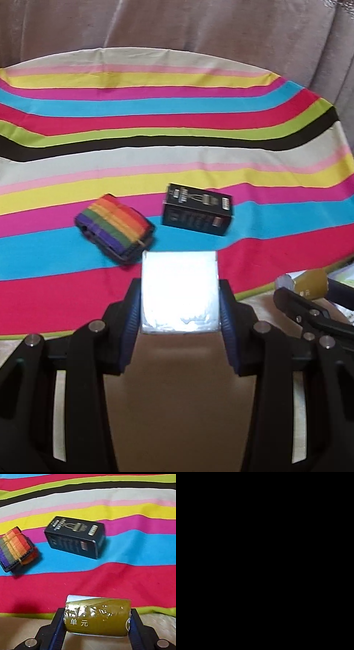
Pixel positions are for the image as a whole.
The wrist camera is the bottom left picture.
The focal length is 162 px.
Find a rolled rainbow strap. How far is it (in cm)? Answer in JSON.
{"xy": [16, 547], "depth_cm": 22.2}
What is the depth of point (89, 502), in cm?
32.0
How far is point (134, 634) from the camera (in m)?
0.094
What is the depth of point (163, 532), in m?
0.256
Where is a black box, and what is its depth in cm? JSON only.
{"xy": [76, 539], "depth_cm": 21.3}
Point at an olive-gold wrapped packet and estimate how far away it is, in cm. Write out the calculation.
Pixel: (97, 617)
Endpoints: (64, 613), (129, 618)
Apparent size = sqrt((129 - 64)**2 + (618 - 613)**2) = 65 px
Actual size ~ 4.4 cm
Depth = focal length * actual size / apparent size = 162 * 4.4 / 65 = 11.0 cm
